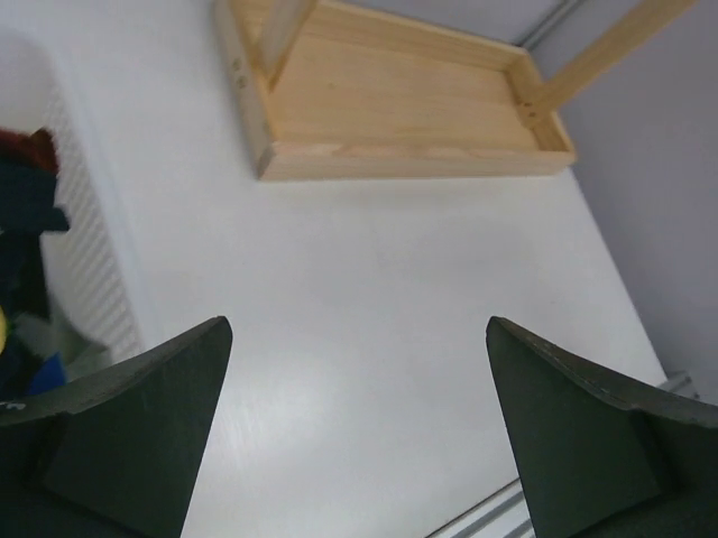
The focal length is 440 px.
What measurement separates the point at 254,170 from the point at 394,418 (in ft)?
0.99

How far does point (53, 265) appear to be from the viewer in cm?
33.9

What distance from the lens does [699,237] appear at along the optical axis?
2.458ft

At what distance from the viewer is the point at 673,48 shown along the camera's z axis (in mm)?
744

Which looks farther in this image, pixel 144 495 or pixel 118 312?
pixel 118 312

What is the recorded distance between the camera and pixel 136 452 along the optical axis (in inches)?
3.49

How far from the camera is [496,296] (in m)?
0.60

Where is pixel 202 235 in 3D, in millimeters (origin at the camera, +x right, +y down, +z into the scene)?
(-152, -38, 419)

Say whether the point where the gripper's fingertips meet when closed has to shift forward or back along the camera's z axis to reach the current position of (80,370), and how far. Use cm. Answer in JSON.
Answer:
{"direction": "forward", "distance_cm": 14.4}

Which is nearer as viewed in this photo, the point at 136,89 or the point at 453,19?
the point at 136,89

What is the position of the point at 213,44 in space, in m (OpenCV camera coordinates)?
(-0.170, -0.267, 0.503)

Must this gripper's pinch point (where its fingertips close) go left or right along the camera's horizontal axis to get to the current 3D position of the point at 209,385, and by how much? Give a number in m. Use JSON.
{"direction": "left", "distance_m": 0.044}

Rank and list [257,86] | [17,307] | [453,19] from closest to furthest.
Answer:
[17,307] → [257,86] → [453,19]

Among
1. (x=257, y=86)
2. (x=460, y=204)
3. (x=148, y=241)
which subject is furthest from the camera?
(x=460, y=204)

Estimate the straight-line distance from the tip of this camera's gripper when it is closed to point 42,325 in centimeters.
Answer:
25.5

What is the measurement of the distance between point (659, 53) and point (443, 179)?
1.620 feet

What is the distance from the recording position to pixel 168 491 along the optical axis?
0.340 ft

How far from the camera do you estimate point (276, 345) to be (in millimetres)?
419

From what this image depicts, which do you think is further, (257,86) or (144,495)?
(257,86)

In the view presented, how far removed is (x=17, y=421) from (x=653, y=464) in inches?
3.66

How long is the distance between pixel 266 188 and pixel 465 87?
443 mm

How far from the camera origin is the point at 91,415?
75 mm

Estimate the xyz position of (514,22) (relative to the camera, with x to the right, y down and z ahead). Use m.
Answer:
(0.314, -0.520, 0.895)

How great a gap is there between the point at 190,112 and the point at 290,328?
0.816 ft

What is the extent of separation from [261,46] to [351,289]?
272 millimetres

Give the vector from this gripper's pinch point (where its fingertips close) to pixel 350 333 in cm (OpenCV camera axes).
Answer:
(-1.0, 4.3, 31.5)

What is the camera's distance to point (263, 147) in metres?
0.45
